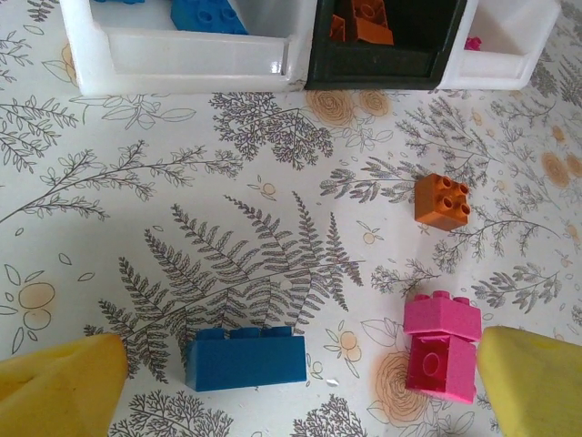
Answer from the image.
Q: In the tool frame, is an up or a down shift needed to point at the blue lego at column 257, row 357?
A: down
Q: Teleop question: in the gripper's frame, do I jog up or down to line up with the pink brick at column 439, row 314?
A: down
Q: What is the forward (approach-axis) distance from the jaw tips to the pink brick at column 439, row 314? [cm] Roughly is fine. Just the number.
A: 9
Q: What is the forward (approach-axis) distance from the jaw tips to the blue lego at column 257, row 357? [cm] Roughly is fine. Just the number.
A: 4
